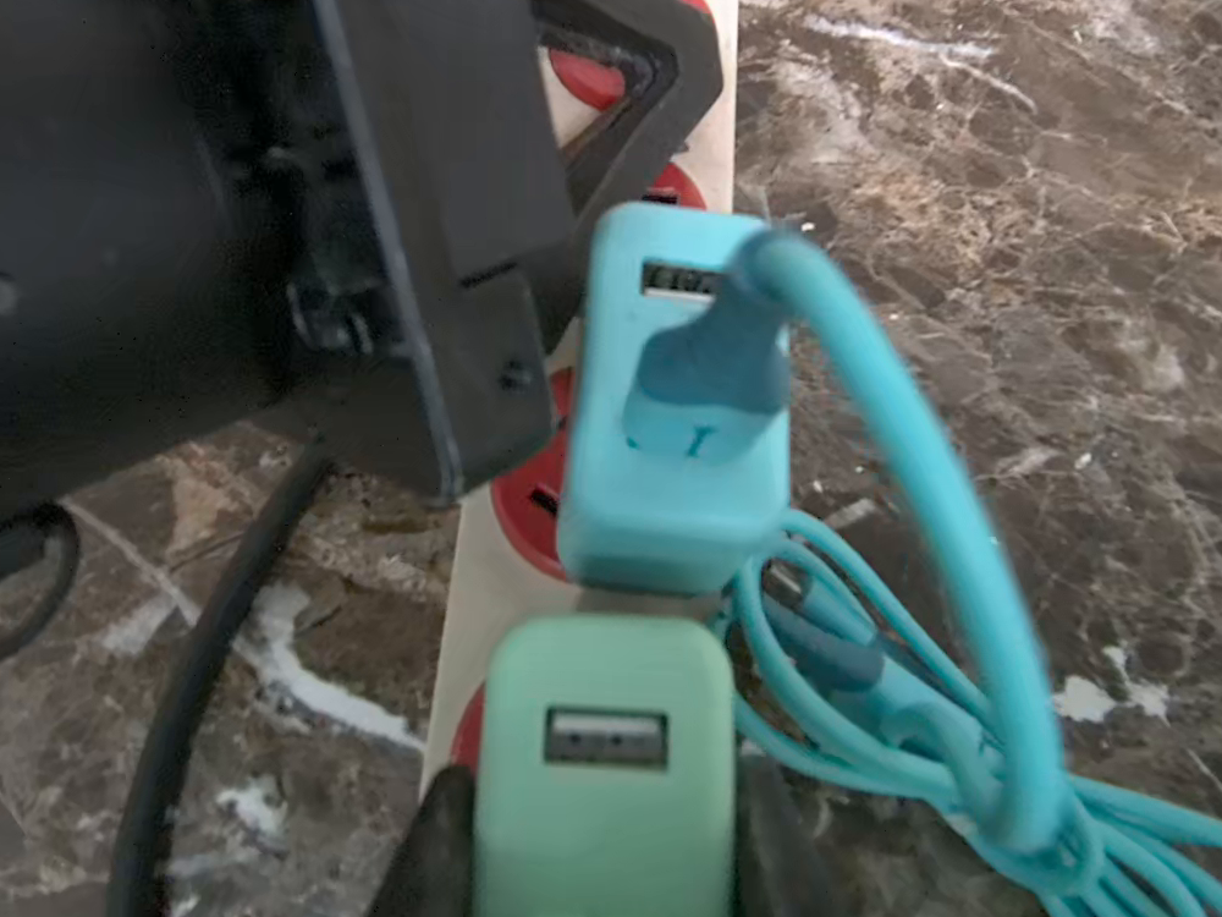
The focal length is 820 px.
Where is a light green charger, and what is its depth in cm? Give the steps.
Pixel: (600, 807)
Opposite edges: (475, 847), (733, 847)
Span in pixels = 733 − 475 = 258 px
Real span ≈ 2.4 cm
Depth = focal length × real span / span in pixels = 820 × 2.4 / 258 = 7.6 cm
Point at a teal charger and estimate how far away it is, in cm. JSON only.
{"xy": [673, 460], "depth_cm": 8.9}
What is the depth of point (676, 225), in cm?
9.9
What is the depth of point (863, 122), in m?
0.203
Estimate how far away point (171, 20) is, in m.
0.081
